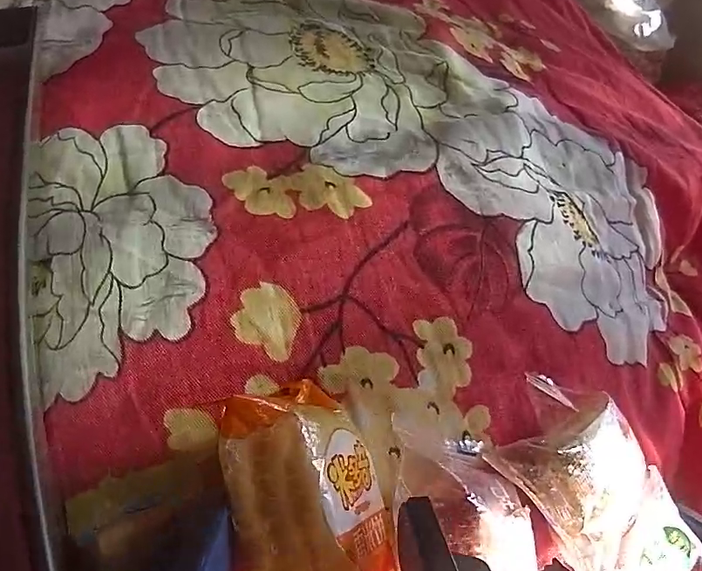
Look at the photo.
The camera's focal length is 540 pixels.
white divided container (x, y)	white divided container not visible
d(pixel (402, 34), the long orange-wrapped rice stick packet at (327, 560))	257 mm
